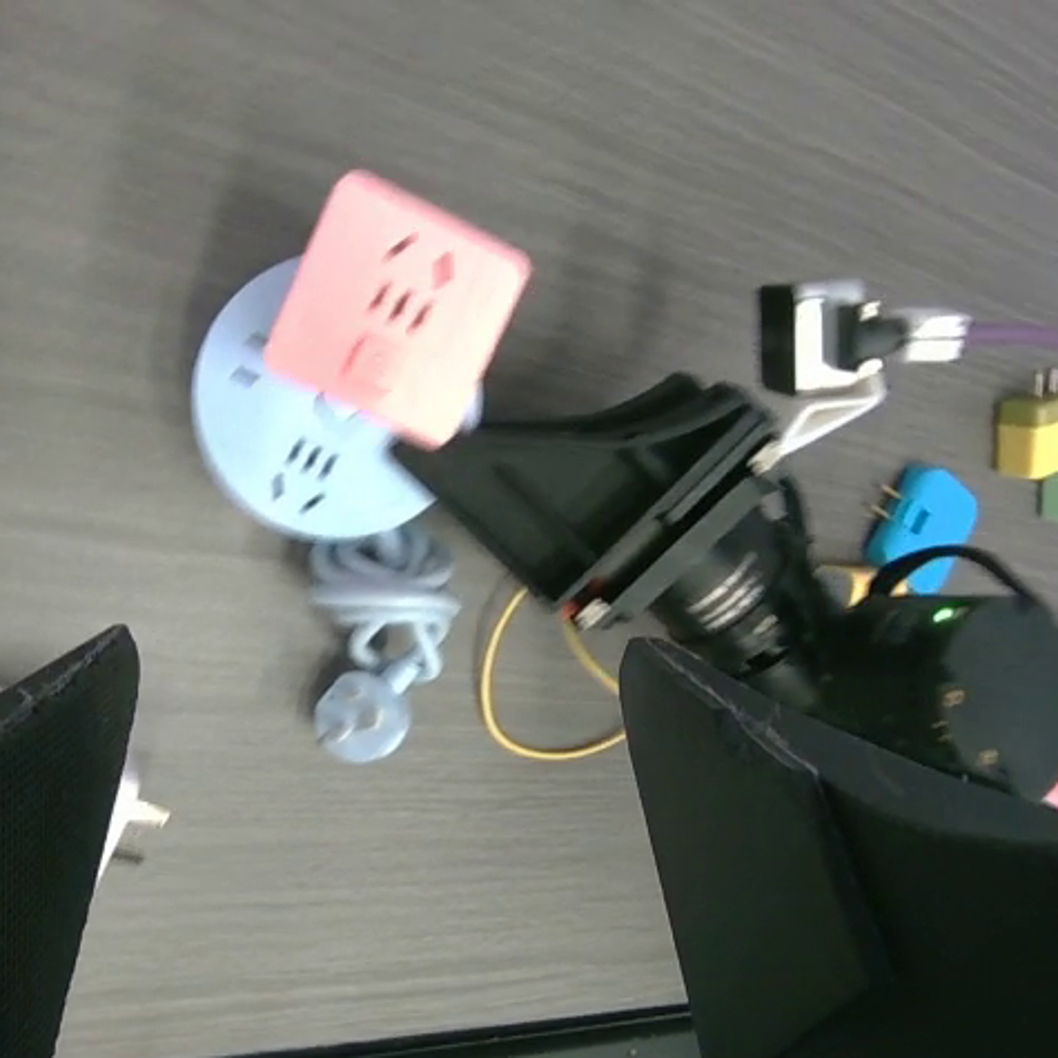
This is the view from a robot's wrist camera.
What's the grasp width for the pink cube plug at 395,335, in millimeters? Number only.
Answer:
59
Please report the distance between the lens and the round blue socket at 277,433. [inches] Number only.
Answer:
12
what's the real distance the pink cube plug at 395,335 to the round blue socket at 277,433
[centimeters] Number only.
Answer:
7
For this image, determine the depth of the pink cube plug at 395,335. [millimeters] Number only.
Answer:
241
